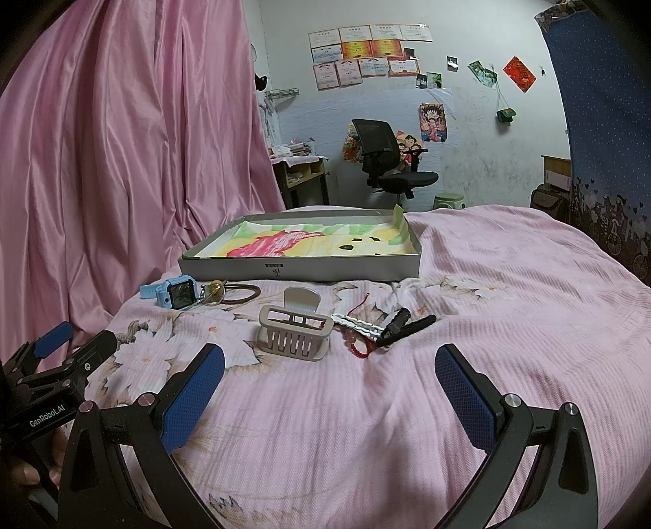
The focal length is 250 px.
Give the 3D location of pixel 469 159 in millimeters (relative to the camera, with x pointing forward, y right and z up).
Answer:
(1843, 1304, 1056)

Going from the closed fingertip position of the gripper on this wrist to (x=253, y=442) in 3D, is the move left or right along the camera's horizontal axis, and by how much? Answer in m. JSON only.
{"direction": "left", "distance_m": 0.041}

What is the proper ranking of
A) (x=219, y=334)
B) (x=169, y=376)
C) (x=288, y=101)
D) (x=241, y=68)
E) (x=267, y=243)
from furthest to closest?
(x=288, y=101)
(x=241, y=68)
(x=267, y=243)
(x=219, y=334)
(x=169, y=376)

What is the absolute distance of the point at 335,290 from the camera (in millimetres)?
286

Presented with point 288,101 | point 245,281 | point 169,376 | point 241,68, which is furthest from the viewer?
point 288,101

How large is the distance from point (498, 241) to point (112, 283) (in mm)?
824

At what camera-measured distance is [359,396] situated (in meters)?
0.139

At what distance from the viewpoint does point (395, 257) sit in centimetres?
28.3

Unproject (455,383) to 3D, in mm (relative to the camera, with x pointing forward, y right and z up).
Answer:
(81, 50, -42)

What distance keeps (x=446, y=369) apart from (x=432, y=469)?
5.2 cm

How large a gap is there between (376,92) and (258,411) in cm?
239.2

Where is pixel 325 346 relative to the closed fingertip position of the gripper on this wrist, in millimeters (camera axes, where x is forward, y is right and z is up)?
(73, -3, -23)

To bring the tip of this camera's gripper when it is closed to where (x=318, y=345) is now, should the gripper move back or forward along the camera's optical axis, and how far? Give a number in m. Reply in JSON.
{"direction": "forward", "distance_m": 0.060}

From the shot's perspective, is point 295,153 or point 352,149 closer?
point 295,153

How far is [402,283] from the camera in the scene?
27.2 centimetres

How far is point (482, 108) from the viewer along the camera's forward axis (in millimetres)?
1583

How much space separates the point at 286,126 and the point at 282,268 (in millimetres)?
2213

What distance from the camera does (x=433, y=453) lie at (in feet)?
0.295

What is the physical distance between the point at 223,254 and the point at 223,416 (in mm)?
345

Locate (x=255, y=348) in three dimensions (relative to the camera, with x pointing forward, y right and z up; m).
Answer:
(0.194, -0.059, -0.061)

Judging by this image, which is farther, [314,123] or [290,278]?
[314,123]

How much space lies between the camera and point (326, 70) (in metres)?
1.714

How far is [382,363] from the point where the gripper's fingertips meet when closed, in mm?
52

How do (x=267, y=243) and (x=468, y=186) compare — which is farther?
(x=468, y=186)

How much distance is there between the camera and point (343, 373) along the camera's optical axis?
0.547 feet

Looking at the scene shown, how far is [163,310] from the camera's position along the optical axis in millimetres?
218

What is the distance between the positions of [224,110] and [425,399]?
140.4 centimetres
